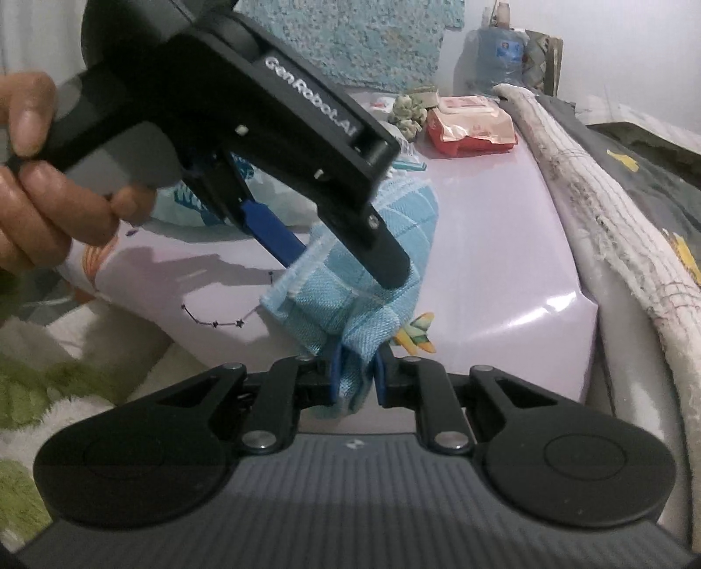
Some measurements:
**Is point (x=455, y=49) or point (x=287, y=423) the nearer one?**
Point (x=287, y=423)

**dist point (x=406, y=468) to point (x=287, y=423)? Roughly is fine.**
3 cm

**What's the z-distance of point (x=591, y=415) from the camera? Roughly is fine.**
6 cm

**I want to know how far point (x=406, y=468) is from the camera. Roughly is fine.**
5 cm

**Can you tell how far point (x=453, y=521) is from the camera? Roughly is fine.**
4 cm

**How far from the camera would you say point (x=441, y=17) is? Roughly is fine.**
130 cm

